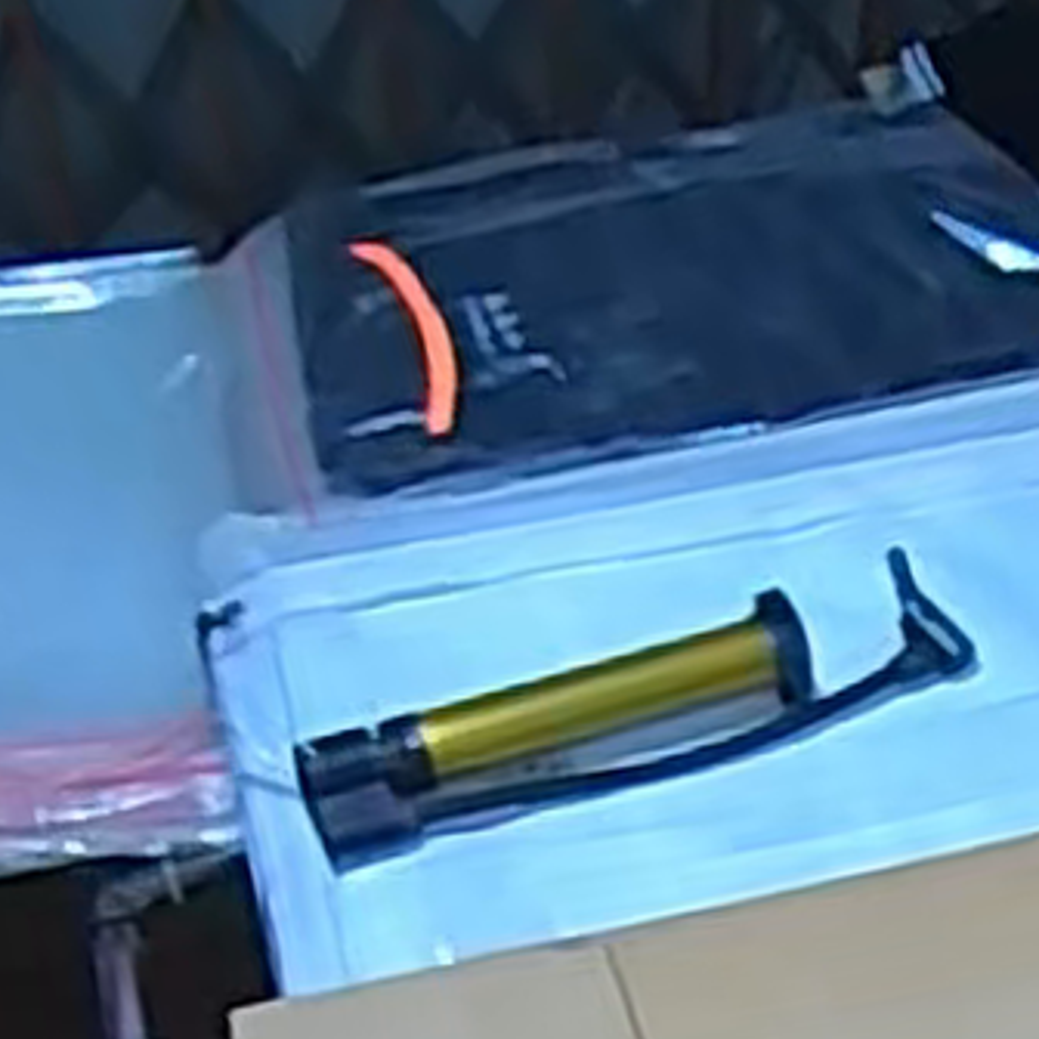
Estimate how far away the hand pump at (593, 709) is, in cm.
85.0
